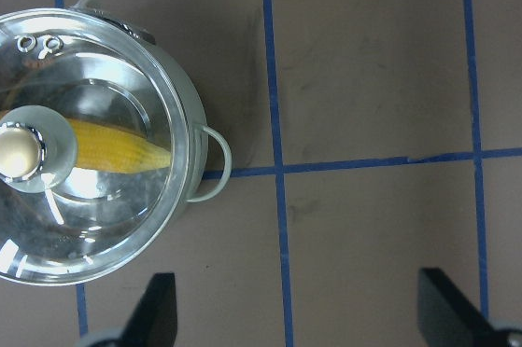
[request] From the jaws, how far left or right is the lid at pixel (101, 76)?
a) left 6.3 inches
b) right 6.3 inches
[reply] a) left 6.3 inches
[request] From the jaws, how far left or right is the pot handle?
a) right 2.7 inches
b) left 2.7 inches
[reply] b) left 2.7 inches
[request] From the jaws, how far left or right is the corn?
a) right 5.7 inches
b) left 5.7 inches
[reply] b) left 5.7 inches
